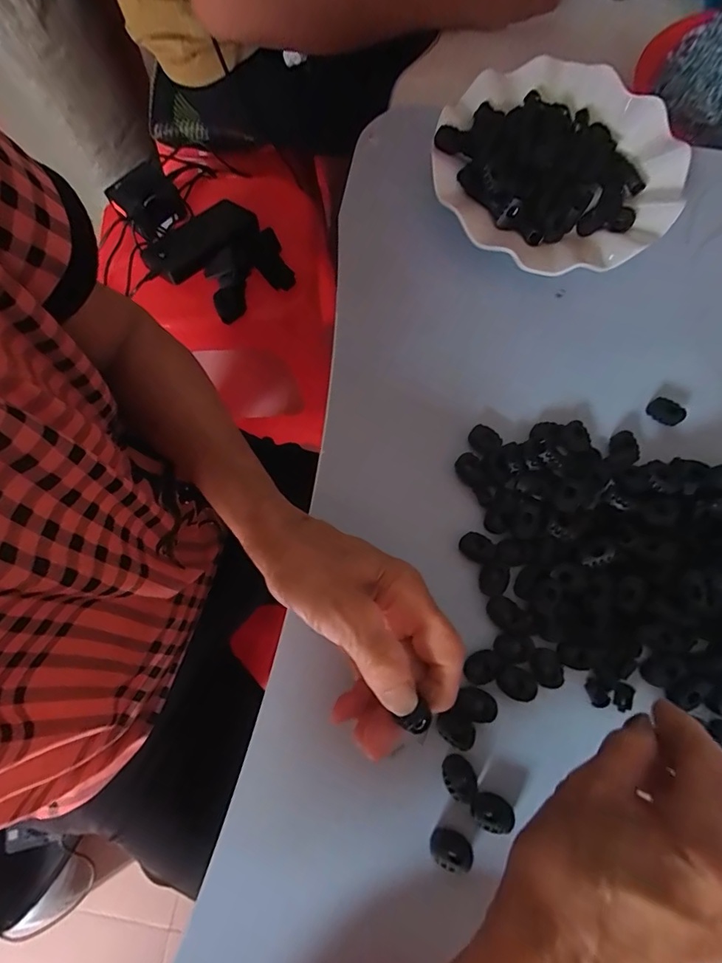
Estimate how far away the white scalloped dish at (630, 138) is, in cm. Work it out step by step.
Endpoints: (431, 163), (690, 163)
Real size ≈ 18.9 cm
Size in the image = 690 - 431 = 259 px
Focal length ≈ 450 px
Distance = focal length × real size / size in the image = 450 × 18.9 / 259 = 32.8 cm
